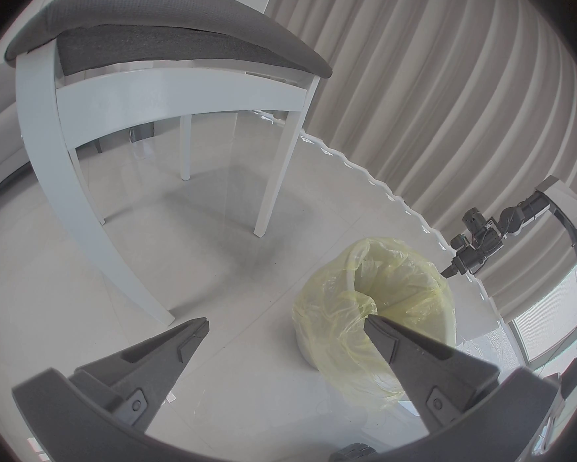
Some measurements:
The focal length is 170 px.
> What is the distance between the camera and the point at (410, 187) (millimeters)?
1095 millimeters
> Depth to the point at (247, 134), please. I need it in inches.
41.6 inches
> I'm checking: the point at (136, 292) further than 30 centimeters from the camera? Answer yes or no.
no
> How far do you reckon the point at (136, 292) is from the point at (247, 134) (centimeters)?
116.3 centimeters
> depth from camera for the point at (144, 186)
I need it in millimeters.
486 millimeters
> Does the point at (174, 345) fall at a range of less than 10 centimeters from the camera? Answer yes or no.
yes
